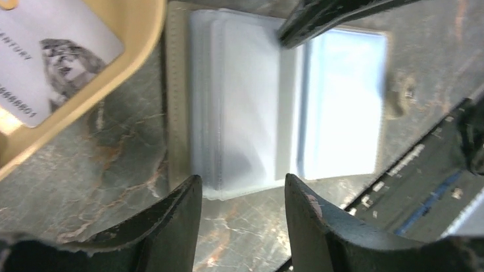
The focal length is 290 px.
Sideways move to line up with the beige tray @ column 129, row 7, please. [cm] 4.8 left
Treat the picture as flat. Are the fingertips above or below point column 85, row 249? above
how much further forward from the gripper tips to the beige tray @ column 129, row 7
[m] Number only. 0.044
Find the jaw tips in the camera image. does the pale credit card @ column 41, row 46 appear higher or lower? higher
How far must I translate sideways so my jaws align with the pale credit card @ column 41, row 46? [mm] 82 left
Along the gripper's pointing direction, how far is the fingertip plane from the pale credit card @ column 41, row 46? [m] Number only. 0.025
